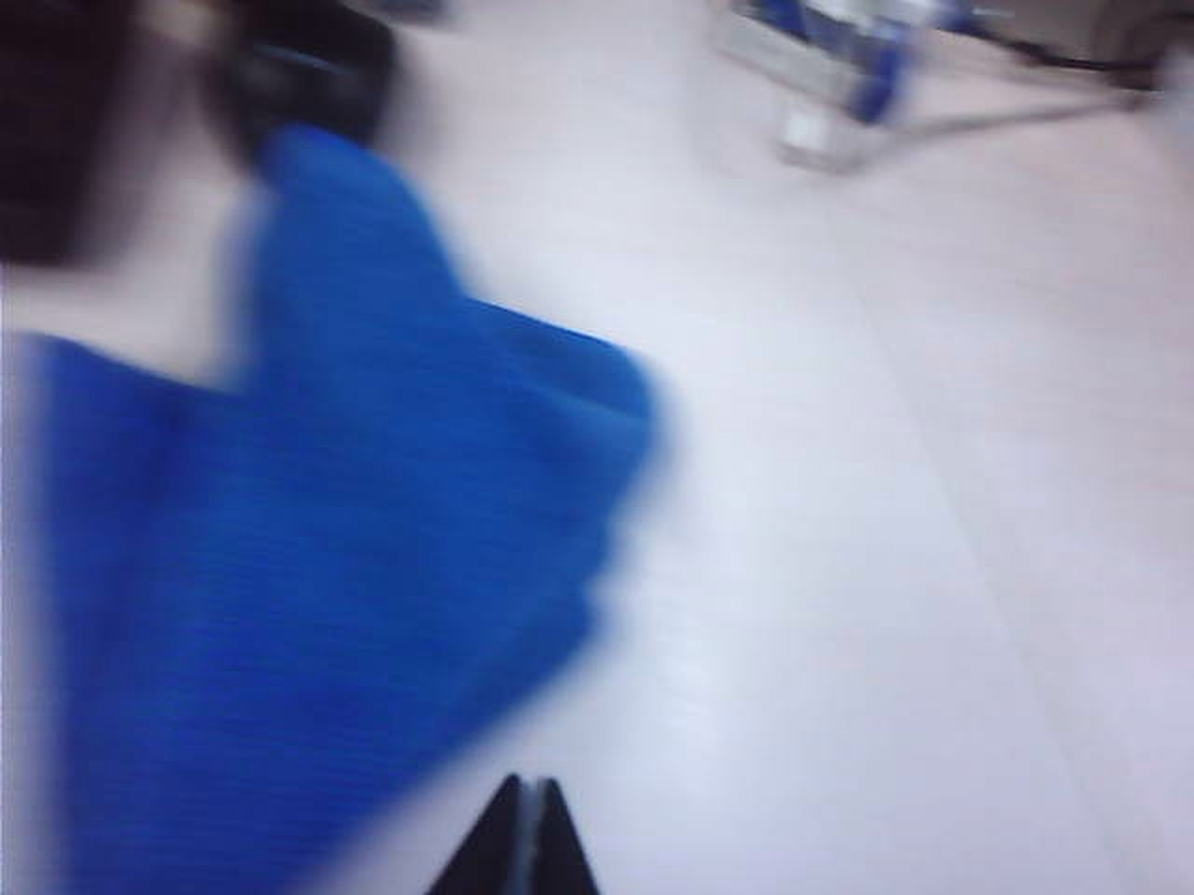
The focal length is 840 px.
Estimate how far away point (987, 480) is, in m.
0.30
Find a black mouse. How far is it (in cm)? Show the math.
Pixel: (295, 60)
Edge pixels: (213, 81), (392, 81)
Apparent size = 392 - 213 = 179 px
Real size ≈ 5.6 cm
Depth = focal length * real size / apparent size = 840 * 5.6 / 179 = 26.3 cm
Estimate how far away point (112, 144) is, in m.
0.27
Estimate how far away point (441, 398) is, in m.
0.17
